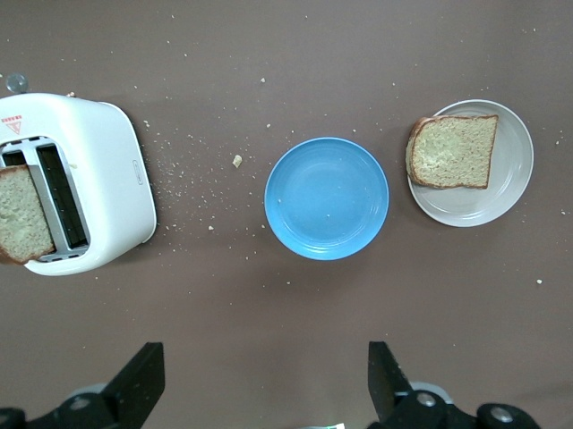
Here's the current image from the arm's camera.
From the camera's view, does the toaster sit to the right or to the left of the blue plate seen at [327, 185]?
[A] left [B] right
[A] left
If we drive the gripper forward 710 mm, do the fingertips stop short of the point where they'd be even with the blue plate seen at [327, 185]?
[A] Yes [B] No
[B] No
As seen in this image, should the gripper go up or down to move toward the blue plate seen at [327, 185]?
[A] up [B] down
[A] up
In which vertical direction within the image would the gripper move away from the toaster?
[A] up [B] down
[B] down
